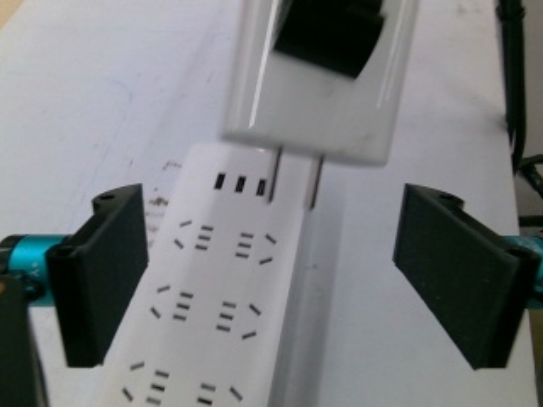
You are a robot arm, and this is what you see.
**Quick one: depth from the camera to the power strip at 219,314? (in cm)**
19.9 centimeters

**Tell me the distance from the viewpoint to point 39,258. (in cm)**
7.4 centimeters

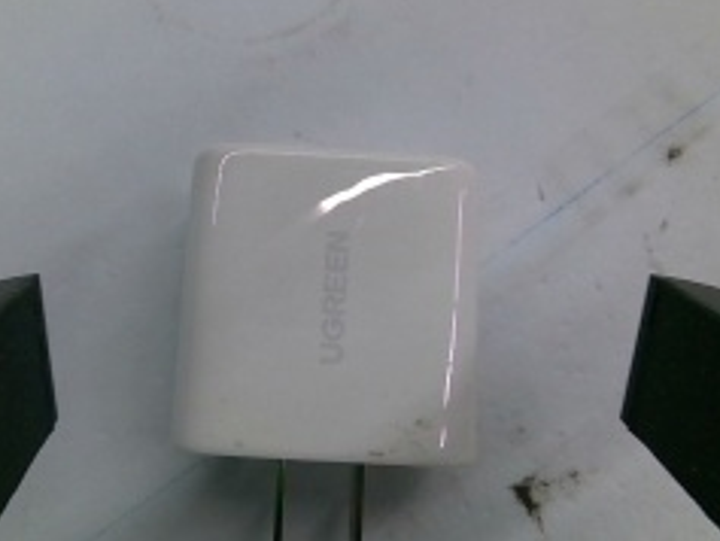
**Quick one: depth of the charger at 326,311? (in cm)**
9.9 centimeters

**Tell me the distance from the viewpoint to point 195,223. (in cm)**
10.0 centimeters

